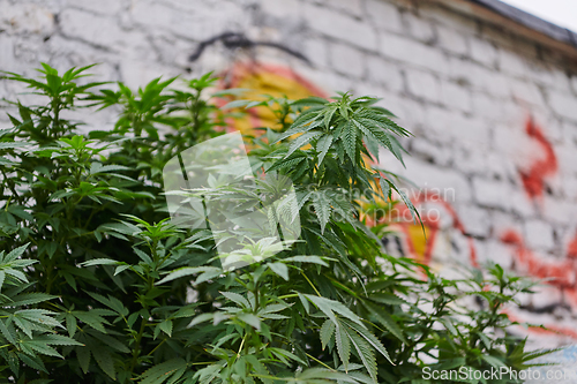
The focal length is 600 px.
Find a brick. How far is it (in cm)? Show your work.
Pixel: (439, 180)
Edges: (405, 163), (470, 194)
Span in pixels = sqrt((470 - 405)^2 + (194 - 163)^2) = 72 px
Actual span ≈ 22.0 cm
Distance from the camera = focal length * actual span / span in pixels = 600 * 22.0 / 72 = 183.3 cm
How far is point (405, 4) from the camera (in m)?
1.94
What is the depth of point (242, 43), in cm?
168.7
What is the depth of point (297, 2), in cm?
177.5
